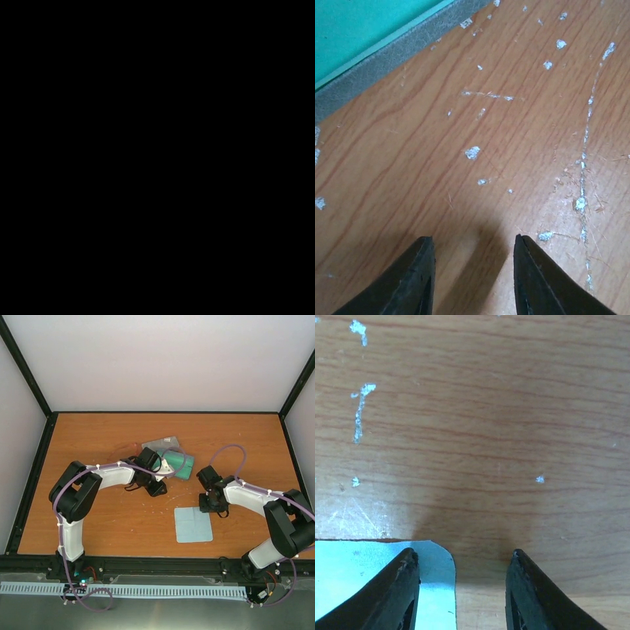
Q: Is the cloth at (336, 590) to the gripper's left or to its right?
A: left
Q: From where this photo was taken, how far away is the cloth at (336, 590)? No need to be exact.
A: 102 millimeters
